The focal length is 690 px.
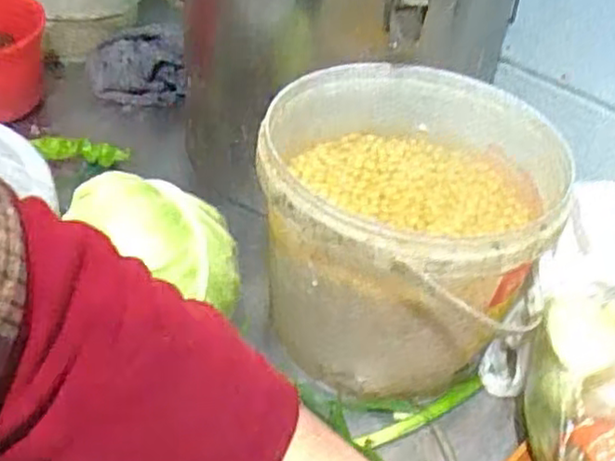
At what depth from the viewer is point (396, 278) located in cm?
44.2

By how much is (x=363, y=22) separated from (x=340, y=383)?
1.295 ft

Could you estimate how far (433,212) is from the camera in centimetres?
54.0

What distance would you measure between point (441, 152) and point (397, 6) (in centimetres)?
12.9

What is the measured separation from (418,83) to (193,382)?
385 millimetres

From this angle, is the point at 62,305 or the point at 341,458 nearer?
the point at 62,305

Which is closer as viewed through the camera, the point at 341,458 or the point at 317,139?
the point at 341,458

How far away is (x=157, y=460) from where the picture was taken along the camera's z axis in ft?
0.866

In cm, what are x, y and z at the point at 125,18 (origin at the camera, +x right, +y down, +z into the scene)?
(-23.8, -27.8, 91.0)

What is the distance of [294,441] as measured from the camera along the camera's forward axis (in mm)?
283

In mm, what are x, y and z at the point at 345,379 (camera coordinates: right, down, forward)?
(30, 117, 542)

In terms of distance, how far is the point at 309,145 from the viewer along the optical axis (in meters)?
0.586

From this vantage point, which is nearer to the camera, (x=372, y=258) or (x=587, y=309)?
(x=372, y=258)

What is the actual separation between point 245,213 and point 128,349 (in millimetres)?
474

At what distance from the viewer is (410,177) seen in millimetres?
566

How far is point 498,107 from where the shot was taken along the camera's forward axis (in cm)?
57.1

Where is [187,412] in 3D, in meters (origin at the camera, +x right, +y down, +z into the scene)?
(-0.046, 0.070, 0.269)

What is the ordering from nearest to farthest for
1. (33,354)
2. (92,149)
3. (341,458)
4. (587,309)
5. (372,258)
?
(33,354) → (341,458) → (372,258) → (587,309) → (92,149)

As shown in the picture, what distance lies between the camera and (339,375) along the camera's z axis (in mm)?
540

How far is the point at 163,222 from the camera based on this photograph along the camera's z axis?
50.1 cm

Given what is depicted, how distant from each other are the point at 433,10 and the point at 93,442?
0.451 m

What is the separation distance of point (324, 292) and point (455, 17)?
0.952 feet

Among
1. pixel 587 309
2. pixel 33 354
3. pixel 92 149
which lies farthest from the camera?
pixel 92 149
